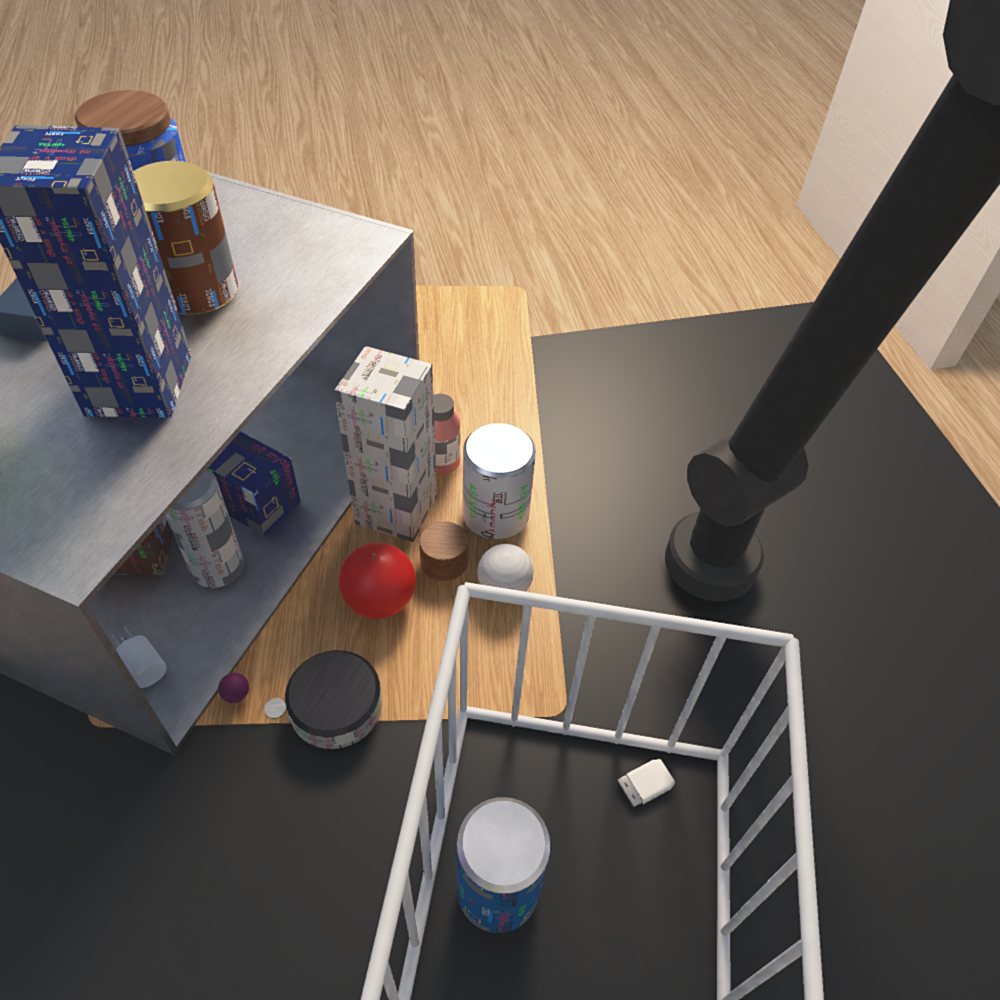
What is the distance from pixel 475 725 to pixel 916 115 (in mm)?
2327

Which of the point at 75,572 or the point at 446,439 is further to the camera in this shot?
the point at 446,439

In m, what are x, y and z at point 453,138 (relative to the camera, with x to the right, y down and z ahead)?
(-0.175, -1.362, 3.189)

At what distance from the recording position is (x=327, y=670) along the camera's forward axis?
2.532 feet

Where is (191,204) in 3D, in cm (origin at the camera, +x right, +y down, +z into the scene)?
(-24.8, -23.7, 68.0)

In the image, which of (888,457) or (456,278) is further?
(456,278)

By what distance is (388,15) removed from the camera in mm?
3878

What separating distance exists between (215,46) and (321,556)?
3519 mm

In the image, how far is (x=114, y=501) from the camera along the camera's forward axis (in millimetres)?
620

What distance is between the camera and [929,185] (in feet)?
1.64

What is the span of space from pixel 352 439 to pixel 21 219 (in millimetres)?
342

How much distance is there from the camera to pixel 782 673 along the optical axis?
0.83m

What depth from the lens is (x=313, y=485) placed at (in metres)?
0.95

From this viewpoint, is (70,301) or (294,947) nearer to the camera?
(70,301)

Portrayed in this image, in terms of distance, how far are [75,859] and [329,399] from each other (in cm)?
55.7

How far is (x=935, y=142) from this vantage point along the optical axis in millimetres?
486

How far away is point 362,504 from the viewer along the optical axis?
889mm
